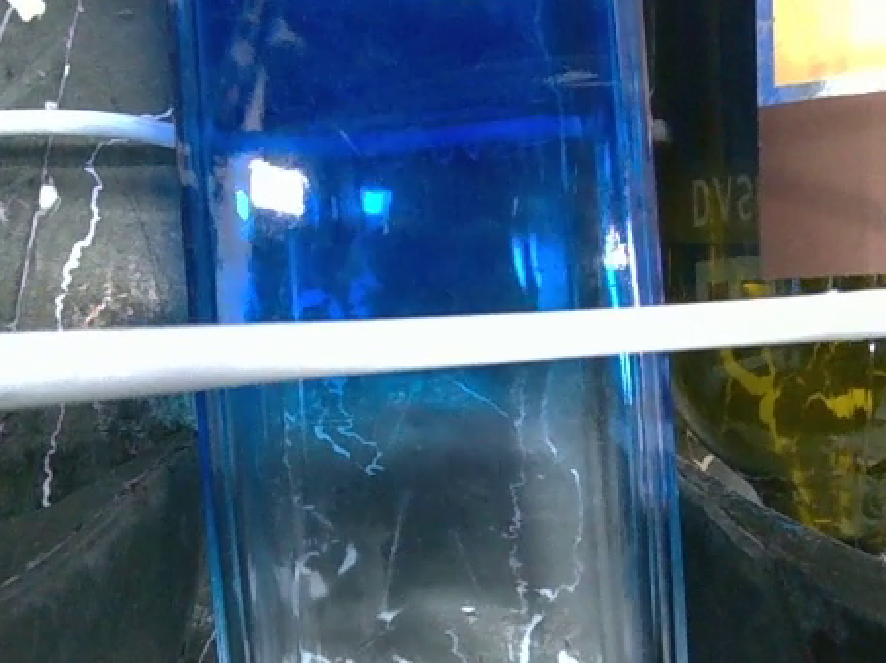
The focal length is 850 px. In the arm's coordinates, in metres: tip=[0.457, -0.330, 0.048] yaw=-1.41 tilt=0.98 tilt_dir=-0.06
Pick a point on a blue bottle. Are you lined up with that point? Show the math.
Blue bottle: pixel (417, 149)
Spot straight below the gripper: (415, 458)
Error right in the image ≈ -0.015 m
Error up in the image ≈ 0.040 m
Image right, in the arm's axes = (cos(yaw), sin(yaw)) = (cos(-1.41), sin(-1.41)) = (0.160, -0.987)
Image up, in the arm's axes = (-sin(yaw), cos(yaw)) = (0.987, 0.160)
Move = error right × image right + error up × image up = -0.015 × (0.160, -0.987) + 0.040 × (0.987, 0.160) = (0.037, 0.021) m
Target = tip + move = (0.457, -0.330) + (0.037, 0.021) = (0.494, -0.309) m
Length of the move = √(0.037² + 0.021²) = 0.043 m
Lined up (within 0.02 m)? 0.043 ≥ 0.02, so no
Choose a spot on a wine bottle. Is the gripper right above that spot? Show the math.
Wine bottle: pixel (885, 42)
Spot straight below the gripper: (415, 458)
Error right in the image ≈ 0.053 m
Error up in the image ≈ 0.061 m
Image right, in the arm's axes = (cos(yaw), sin(yaw)) = (cos(-1.41), sin(-1.41)) = (0.160, -0.987)
Image up, in the arm's axes = (-sin(yaw), cos(yaw)) = (0.987, 0.160)
Move = error right × image right + error up × image up = 0.053 × (0.160, -0.987) + 0.061 × (0.987, 0.160) = (0.069, -0.043) m
Target = tip + move = (0.457, -0.330) + (0.069, -0.043) = (0.526, -0.373) m
Length of the move = √(0.069² + (-0.043)²) = 0.081 m
Lined up (within 0.02 m)? 0.081 ≥ 0.02, so no
